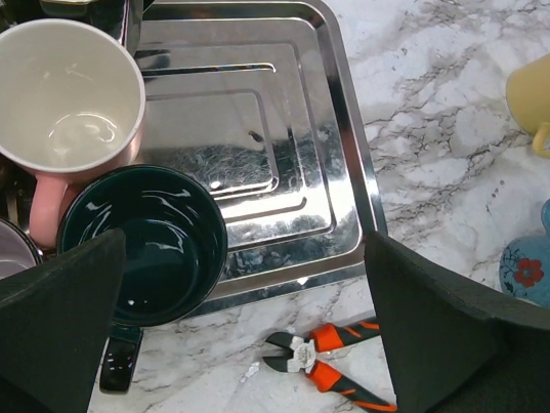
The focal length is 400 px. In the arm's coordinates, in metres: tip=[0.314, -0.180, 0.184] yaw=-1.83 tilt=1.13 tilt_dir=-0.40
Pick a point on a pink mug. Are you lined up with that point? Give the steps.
Pink mug: at (57, 91)
Where the gripper would land, going straight down: (192, 263)
Offset right in the image ≈ -0.095 m
Offset up in the image ≈ 0.103 m
Image right, in the arm's axes = (cos(yaw), sin(yaw)) = (cos(-1.83), sin(-1.83)) = (-0.256, -0.967)
Image up, in the arm's axes = (-sin(yaw), cos(yaw)) = (0.967, -0.256)
Move = offset right * image right + offset up * image up = -0.095 * (-0.256, -0.967) + 0.103 * (0.967, -0.256) = (0.124, 0.065) m
Target = tip + move = (0.314, -0.180) + (0.124, 0.065) = (0.438, -0.115) m
Length of the move = sqrt(0.124^2 + 0.065^2) = 0.140 m
Lined up (within 0.02 m)? 0.140 >= 0.02, so no
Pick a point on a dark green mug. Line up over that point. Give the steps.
Dark green mug: at (171, 222)
Where the gripper would land, going straight down: (192, 263)
Offset right in the image ≈ -0.017 m
Offset up in the image ≈ 0.029 m
Image right, in the arm's axes = (cos(yaw), sin(yaw)) = (cos(-1.83), sin(-1.83)) = (-0.256, -0.967)
Image up, in the arm's axes = (-sin(yaw), cos(yaw)) = (0.967, -0.256)
Move = offset right * image right + offset up * image up = -0.017 * (-0.256, -0.967) + 0.029 * (0.967, -0.256) = (0.032, 0.009) m
Target = tip + move = (0.314, -0.180) + (0.032, 0.009) = (0.346, -0.171) m
Length of the move = sqrt(0.032^2 + 0.009^2) = 0.033 m
Lined up to begin with (within 0.02 m)? 0.033 >= 0.02, so no
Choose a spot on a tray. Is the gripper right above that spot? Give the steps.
Tray: at (253, 112)
Where the gripper would land, going straight down: (192, 263)
Offset right in the image ≈ 0.047 m
Offset up in the image ≈ 0.128 m
Image right, in the arm's axes = (cos(yaw), sin(yaw)) = (cos(-1.83), sin(-1.83)) = (-0.256, -0.967)
Image up, in the arm's axes = (-sin(yaw), cos(yaw)) = (0.967, -0.256)
Move = offset right * image right + offset up * image up = 0.047 * (-0.256, -0.967) + 0.128 * (0.967, -0.256) = (0.112, -0.078) m
Target = tip + move = (0.314, -0.180) + (0.112, -0.078) = (0.426, -0.258) m
Length of the move = sqrt(0.112^2 + (-0.078)^2) = 0.136 m
Lined up (within 0.02 m)? 0.136 >= 0.02, so no
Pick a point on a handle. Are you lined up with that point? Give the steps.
Handle: at (328, 379)
Where the gripper would land, going straight down: (192, 263)
Offset right in the image ≈ 0.103 m
Offset up in the image ≈ -0.085 m
Image right, in the arm's axes = (cos(yaw), sin(yaw)) = (cos(-1.83), sin(-1.83)) = (-0.256, -0.967)
Image up, in the arm's axes = (-sin(yaw), cos(yaw)) = (0.967, -0.256)
Move = offset right * image right + offset up * image up = 0.103 * (-0.256, -0.967) + (-0.085) * (0.967, -0.256) = (-0.109, -0.078) m
Target = tip + move = (0.314, -0.180) + (-0.109, -0.078) = (0.205, -0.258) m
Length of the move = sqrt((-0.109)^2 + (-0.078)^2) = 0.134 m
Lined up (within 0.02 m)? 0.134 >= 0.02, so no
